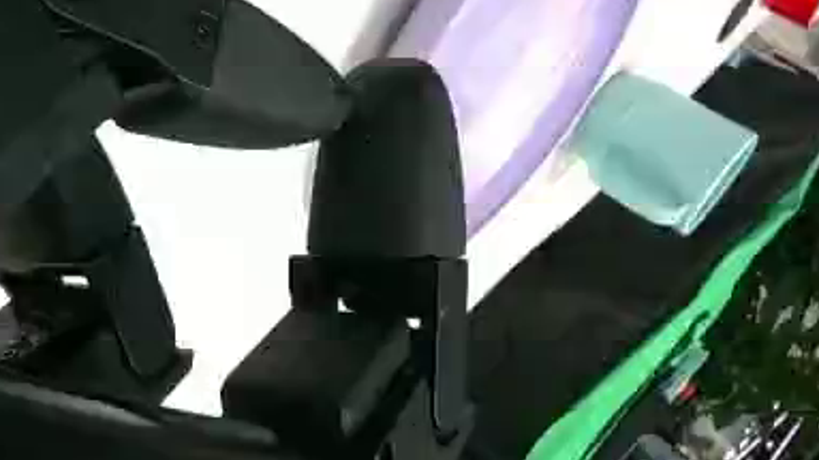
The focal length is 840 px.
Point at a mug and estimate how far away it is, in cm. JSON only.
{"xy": [666, 148], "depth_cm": 52.1}
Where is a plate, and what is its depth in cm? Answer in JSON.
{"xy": [539, 16], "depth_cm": 38.7}
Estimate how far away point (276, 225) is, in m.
0.334
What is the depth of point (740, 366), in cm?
442.0
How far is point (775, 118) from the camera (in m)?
1.092
